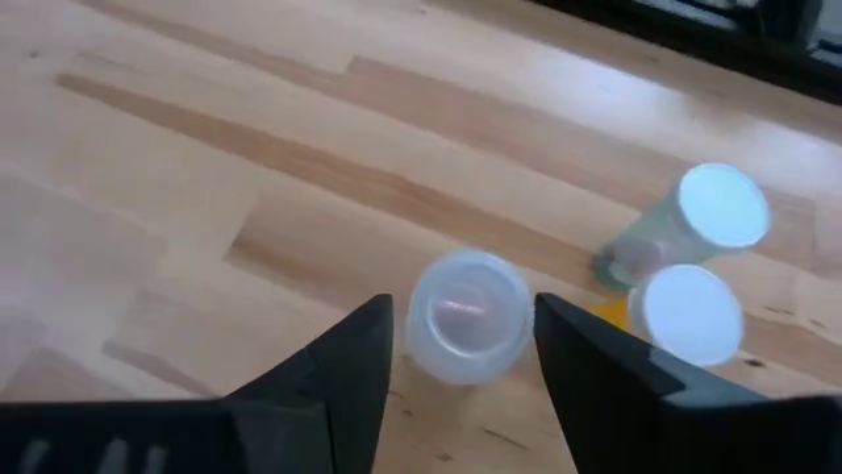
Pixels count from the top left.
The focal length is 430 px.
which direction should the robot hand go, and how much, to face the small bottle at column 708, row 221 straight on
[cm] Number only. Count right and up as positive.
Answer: [6.5, 1.9]
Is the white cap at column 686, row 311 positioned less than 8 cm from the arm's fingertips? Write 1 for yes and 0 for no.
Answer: 1
